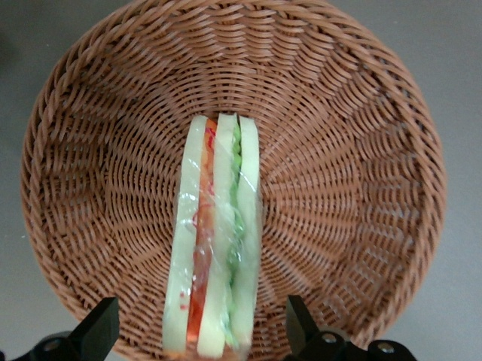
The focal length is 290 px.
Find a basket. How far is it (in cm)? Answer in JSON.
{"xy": [361, 188], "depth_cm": 23.4}
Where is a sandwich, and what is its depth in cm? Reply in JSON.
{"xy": [215, 240], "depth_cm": 16.0}
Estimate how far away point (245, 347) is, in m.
0.143
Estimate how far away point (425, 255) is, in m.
0.198
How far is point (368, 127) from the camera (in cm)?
20.9
